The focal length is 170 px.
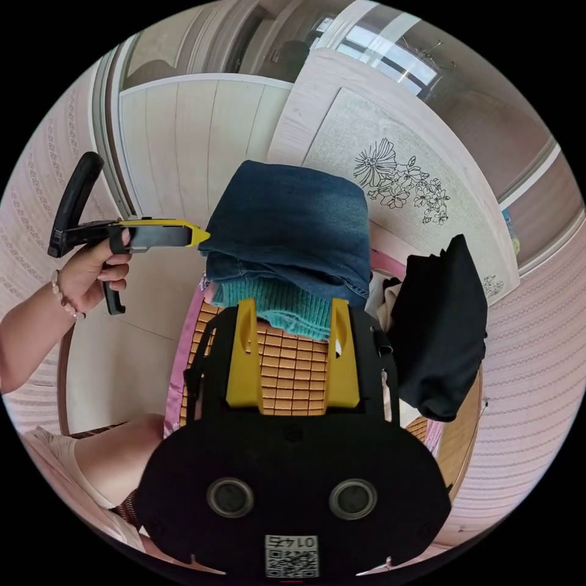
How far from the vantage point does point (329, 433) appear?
0.044 meters

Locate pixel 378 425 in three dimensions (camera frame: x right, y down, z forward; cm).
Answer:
(2.8, 4.3, 4.5)

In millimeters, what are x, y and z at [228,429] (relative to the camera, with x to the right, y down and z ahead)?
(-21, 42, 44)

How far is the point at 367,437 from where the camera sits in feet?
0.138

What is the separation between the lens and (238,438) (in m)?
0.042

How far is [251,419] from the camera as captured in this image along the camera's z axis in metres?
0.048

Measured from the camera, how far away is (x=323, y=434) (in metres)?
0.044

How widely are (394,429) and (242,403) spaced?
5.7 centimetres

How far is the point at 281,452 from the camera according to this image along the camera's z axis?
0.039m

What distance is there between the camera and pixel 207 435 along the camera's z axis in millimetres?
41

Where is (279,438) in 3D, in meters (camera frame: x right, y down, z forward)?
(-0.004, 0.043, 0.043)

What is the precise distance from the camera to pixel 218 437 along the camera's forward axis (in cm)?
4.1

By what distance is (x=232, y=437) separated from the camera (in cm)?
4.2
